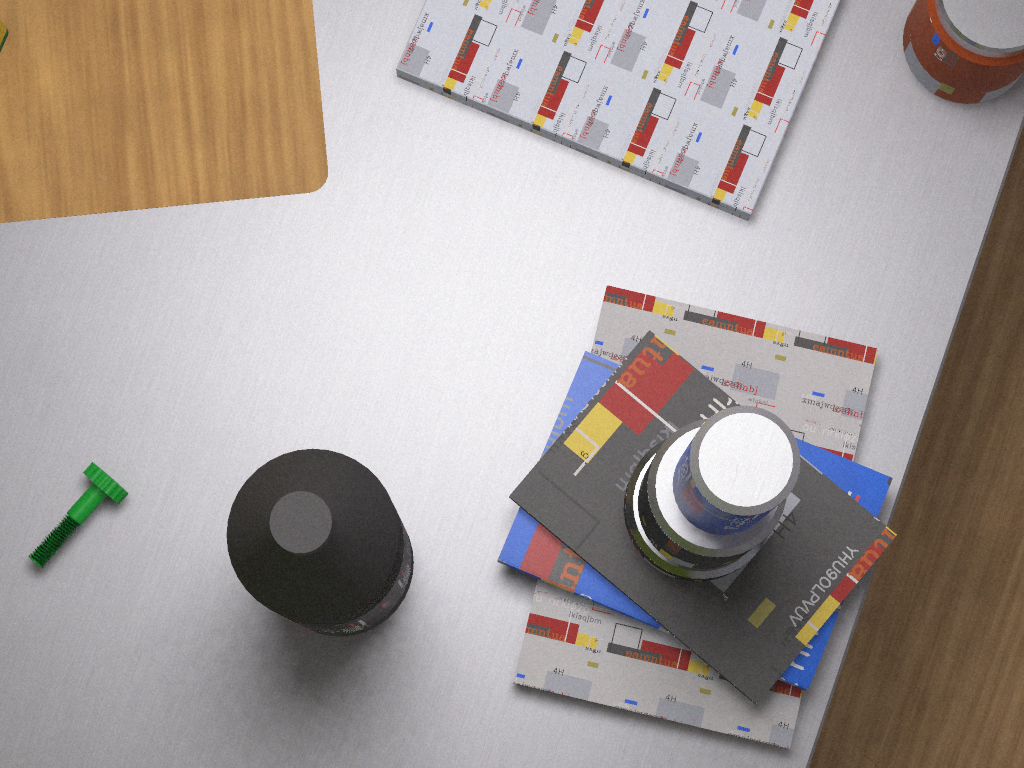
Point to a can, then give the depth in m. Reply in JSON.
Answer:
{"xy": [736, 470], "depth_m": 1.241}

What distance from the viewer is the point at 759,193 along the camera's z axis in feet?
5.16

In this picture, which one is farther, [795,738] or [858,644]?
[858,644]

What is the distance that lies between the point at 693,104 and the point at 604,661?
340mm

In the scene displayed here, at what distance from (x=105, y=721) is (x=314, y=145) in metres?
0.37

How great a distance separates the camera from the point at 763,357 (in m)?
1.56

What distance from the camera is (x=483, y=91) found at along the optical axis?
5.180 ft

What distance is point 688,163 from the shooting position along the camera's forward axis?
157.3cm

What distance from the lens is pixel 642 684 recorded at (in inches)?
60.43

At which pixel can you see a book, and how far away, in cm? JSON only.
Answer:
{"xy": [733, 607], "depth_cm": 151.1}

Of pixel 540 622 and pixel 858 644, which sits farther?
pixel 858 644

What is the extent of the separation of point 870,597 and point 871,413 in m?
0.64

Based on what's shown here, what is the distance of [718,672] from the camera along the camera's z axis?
4.970ft

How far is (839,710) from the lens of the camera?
2178mm

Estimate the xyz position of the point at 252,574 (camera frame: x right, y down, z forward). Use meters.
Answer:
(-0.131, 0.096, 1.315)

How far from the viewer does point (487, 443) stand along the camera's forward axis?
1.57m

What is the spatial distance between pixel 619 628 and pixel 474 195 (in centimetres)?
27.9

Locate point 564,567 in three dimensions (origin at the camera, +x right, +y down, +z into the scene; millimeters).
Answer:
(31, 107, 1523)
